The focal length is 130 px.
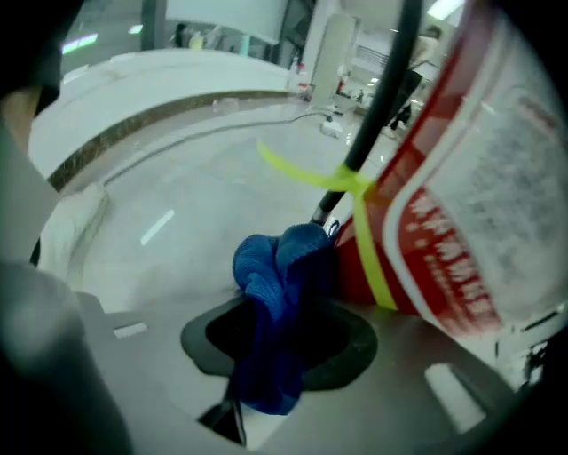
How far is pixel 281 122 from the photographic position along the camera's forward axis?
0.535 metres

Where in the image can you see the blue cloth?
[276, 285]

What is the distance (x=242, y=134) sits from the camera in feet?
1.274

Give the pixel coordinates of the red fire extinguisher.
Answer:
[461, 205]

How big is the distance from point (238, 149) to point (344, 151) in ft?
1.341

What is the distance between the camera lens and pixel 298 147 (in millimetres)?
394

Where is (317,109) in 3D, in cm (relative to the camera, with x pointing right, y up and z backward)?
(34.6, 112.0, -106.5)

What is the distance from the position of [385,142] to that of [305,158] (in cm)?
110.4

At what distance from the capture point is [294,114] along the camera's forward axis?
69.3 cm

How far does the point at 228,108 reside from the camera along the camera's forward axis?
607 millimetres

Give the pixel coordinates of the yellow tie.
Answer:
(355, 191)

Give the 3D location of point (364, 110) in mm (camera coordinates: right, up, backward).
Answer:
(1822, 2508, -2173)

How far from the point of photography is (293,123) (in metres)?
0.557

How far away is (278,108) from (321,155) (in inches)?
26.37

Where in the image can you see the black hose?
(382, 90)

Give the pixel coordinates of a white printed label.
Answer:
(506,179)

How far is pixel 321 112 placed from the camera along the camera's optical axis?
1013mm

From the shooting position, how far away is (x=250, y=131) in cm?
41.0

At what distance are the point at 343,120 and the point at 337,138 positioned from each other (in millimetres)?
782
